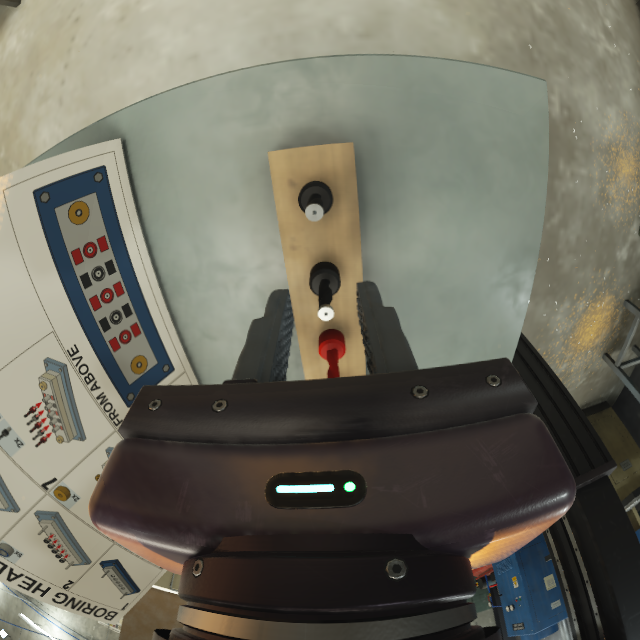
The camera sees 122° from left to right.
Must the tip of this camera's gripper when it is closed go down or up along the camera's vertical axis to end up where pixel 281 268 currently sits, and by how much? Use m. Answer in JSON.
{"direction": "up", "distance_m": 0.028}

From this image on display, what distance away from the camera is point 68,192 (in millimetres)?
138

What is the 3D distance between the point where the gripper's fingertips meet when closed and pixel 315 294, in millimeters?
26

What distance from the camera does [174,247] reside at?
0.21 meters

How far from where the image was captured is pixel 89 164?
145 millimetres

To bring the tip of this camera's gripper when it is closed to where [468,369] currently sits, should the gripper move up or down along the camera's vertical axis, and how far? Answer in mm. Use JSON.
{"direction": "down", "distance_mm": 23}

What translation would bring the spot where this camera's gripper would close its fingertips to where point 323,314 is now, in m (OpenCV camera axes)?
(-0.001, 0.007, -0.010)

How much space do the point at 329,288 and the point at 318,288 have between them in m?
0.01

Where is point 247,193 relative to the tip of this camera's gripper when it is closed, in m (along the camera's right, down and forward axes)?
(-0.052, -0.077, 0.029)

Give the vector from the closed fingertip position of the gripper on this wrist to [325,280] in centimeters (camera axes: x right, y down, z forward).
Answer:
(0.1, -1.3, 1.6)

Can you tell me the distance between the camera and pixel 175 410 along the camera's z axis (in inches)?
2.83

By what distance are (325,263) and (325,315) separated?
4.9cm

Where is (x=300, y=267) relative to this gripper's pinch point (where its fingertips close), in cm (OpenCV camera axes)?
(-1.5, -2.4, 3.1)

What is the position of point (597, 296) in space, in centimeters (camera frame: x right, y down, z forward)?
(148.9, -12.6, 113.1)

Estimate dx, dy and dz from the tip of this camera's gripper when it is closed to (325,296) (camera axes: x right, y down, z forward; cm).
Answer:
(0.1, -0.2, -0.2)

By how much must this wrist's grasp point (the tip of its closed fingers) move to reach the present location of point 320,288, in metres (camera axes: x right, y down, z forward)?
(-0.002, -0.008, 0.009)

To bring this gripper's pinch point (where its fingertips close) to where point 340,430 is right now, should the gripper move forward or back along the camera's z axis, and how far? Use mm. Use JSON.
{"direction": "back", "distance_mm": 101}

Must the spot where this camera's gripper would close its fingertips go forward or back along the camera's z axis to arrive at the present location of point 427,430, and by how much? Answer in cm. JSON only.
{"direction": "back", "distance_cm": 10.2}

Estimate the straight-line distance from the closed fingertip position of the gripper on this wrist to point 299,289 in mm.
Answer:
44
